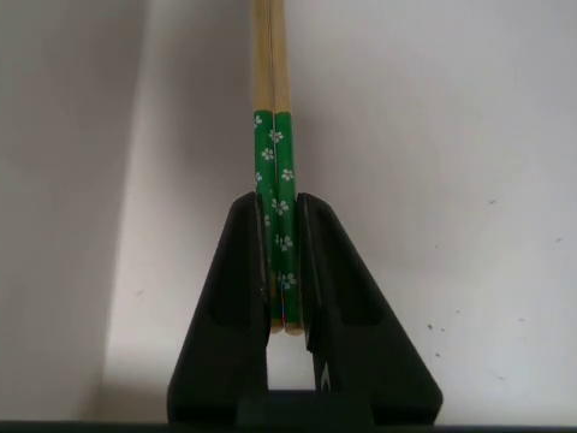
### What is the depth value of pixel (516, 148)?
0.240 meters.

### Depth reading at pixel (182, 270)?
It's about 0.244 meters away.

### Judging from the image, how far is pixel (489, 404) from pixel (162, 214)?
It comes to 0.229 meters.

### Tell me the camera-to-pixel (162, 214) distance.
Roughly 0.240 meters from the viewpoint.

